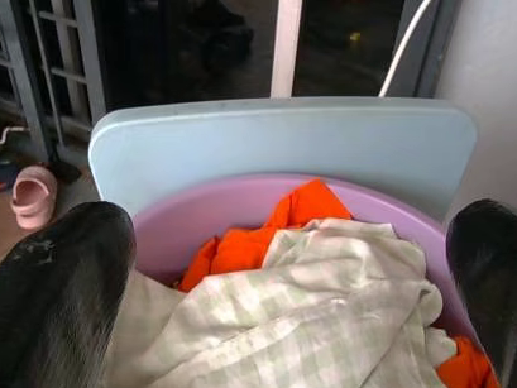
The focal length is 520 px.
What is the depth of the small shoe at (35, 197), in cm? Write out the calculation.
Actual span: about 9.4 cm
Endpoints: (13, 195), (55, 200)
Apparent span = sqrt((55 - 13)^2 + (200 - 195)^2) = 42 px
Distance from the camera = focal length * actual span / apparent span = 520 * 9.4 / 42 = 116.4 cm
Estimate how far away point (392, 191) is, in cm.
52.8
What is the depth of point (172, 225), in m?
0.44
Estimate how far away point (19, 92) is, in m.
1.22
